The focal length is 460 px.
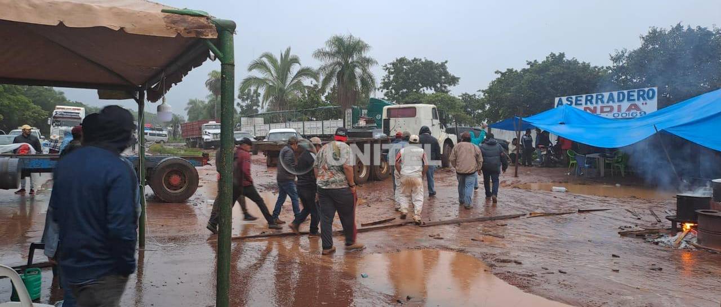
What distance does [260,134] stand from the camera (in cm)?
3138

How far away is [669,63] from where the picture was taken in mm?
22656

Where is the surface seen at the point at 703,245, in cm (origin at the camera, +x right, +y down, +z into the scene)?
(485, 130, 648)

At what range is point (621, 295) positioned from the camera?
472cm

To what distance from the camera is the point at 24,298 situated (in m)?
2.85

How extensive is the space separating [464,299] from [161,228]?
5194mm

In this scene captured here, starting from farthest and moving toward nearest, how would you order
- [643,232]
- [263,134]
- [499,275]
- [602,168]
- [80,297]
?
1. [263,134]
2. [602,168]
3. [643,232]
4. [499,275]
5. [80,297]

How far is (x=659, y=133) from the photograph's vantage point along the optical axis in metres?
13.1

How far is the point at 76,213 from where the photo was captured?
237 cm

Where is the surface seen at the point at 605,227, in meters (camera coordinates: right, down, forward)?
(4.47, 1.34, 8.37)

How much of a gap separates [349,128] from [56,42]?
18916mm

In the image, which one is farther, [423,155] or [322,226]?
[423,155]

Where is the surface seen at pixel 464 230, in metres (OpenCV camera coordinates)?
(1.80, 1.33, 7.90)

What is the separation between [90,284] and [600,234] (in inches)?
304

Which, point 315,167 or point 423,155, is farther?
point 423,155

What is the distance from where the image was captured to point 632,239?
24.3 ft

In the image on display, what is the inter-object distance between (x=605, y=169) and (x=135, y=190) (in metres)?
17.6

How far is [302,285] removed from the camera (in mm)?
4934

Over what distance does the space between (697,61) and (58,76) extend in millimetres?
26121

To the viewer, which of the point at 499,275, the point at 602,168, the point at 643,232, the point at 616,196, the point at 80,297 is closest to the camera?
the point at 80,297

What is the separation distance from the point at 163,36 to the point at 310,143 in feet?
13.3

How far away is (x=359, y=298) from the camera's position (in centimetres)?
459
